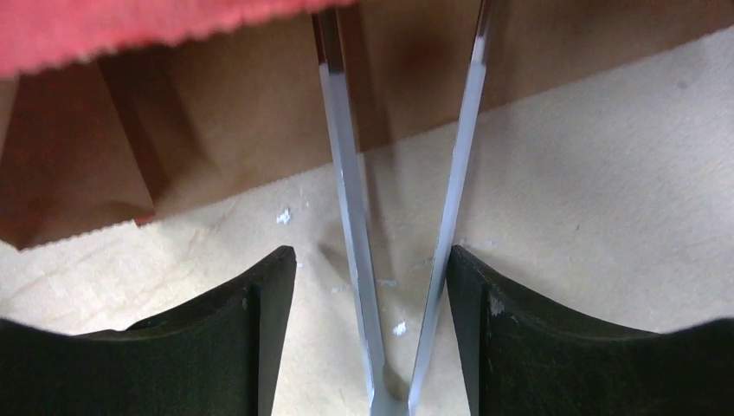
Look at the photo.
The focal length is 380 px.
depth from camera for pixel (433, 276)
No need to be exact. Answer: ~156 millimetres
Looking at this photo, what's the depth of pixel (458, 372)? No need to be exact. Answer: ~161 millimetres
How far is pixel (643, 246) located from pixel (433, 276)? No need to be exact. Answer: ~78 millimetres
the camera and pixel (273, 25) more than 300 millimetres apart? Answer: No
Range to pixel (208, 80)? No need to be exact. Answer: ~161 millimetres
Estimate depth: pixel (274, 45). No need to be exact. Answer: ~151 millimetres
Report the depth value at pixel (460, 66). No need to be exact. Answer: ~138 millimetres
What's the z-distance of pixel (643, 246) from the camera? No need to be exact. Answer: ~134 millimetres
